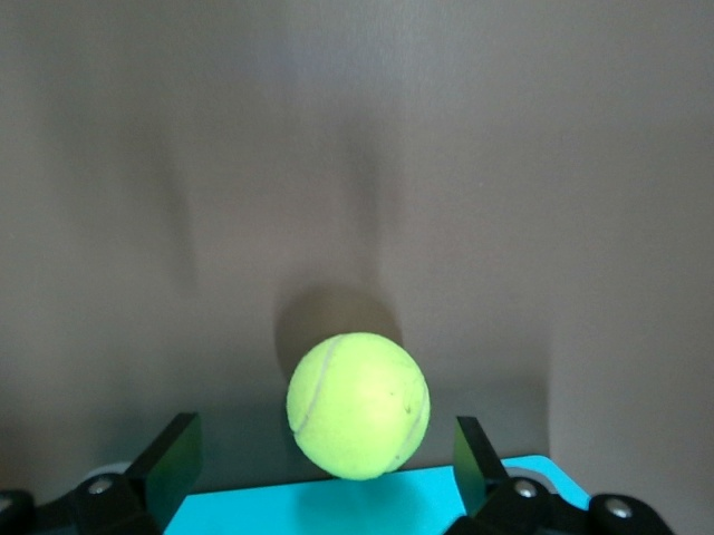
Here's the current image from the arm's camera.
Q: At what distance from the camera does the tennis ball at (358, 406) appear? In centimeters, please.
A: It's about 18.1 cm away.
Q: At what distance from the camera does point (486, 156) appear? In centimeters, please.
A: It's about 22.3 cm away.
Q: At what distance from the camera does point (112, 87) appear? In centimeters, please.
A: It's about 19.9 cm away.
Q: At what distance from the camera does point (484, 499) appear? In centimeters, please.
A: It's about 11.0 cm away.
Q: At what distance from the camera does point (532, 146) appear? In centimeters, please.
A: It's about 22.5 cm away.
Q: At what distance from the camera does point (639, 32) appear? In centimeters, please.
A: It's about 21.9 cm away.
